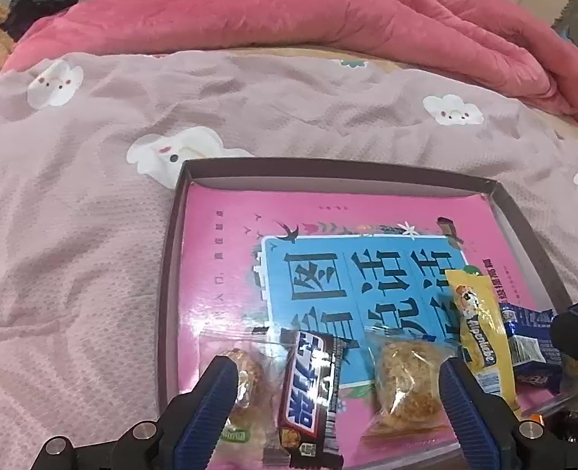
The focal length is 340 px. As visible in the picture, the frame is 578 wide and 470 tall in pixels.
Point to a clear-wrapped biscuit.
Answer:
(246, 379)

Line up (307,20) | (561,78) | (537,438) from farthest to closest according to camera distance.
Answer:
(561,78) → (307,20) → (537,438)

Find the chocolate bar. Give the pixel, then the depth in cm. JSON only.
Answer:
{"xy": [312, 395], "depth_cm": 15.8}

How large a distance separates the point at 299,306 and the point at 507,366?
13.9cm

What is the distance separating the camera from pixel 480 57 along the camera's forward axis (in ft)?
1.98

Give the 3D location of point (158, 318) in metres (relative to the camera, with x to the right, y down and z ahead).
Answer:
(-0.070, 0.042, 0.166)

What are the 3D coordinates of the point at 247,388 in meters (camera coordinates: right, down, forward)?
(-0.021, 0.070, 0.146)

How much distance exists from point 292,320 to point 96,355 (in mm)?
125

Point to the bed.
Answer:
[46,226]

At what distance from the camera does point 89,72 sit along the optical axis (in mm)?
365

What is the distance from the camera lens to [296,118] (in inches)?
14.17

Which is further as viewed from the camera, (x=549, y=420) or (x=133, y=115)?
(x=133, y=115)

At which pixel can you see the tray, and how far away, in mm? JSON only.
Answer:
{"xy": [173, 248], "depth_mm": 212}

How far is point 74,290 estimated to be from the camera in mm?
201

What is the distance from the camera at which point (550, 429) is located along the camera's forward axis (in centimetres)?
16.1

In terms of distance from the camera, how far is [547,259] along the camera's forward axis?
236 mm

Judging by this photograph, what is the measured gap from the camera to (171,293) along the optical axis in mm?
194

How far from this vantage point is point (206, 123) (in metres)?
0.32

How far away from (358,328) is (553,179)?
1.254 ft

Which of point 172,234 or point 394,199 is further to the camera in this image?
point 394,199

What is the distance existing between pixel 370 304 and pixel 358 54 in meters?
0.59

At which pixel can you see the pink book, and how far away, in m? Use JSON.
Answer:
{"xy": [239, 237], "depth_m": 0.244}
